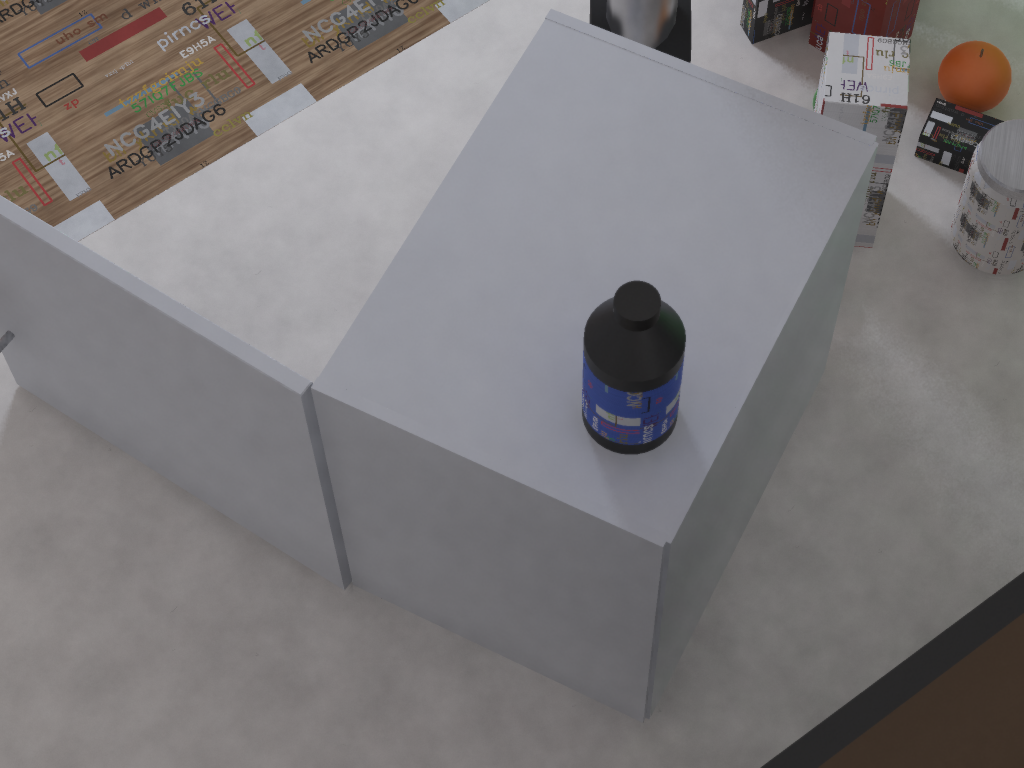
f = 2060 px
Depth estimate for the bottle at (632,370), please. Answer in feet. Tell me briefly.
Maybe 4.3 ft.
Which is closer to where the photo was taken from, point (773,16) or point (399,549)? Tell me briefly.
point (399,549)
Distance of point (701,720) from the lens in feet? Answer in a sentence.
The depth is 5.5 ft.
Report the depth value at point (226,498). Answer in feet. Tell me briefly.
Around 5.7 ft.
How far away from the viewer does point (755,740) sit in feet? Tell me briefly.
Close to 5.5 ft.
